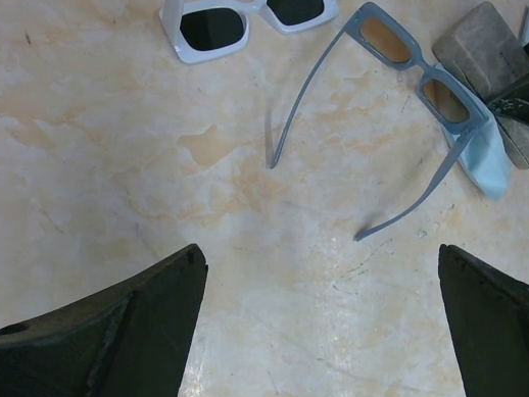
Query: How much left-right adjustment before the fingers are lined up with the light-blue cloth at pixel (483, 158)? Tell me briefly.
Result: Estimate: 15.2 centimetres to the right.
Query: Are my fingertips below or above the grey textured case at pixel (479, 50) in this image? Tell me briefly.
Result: In the image, the fingertips are below the grey textured case at pixel (479, 50).
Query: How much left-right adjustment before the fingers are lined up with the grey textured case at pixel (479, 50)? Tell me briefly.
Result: Estimate: 14.2 centimetres to the right.
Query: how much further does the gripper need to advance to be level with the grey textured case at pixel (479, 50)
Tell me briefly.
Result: Roughly 26.0 centimetres ahead of the tips.
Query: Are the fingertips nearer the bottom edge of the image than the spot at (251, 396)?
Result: No.
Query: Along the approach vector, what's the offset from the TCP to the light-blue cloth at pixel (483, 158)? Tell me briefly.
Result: Roughly 19.5 centimetres ahead of the tips.
